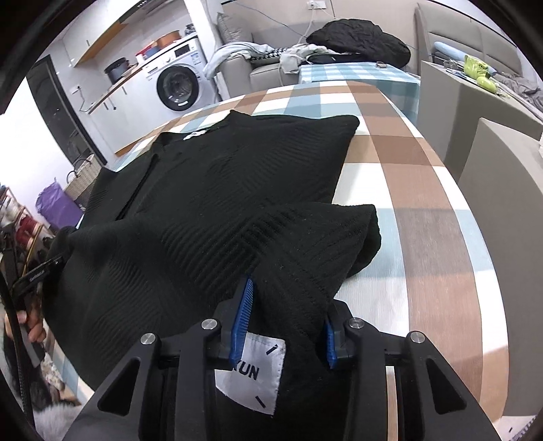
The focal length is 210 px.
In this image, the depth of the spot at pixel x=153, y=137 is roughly 49.2 cm.
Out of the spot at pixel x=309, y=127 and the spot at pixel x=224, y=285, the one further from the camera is the spot at pixel x=309, y=127.
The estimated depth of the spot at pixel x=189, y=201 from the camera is 21.6 cm.
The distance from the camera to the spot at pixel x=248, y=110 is 38.4 cm.
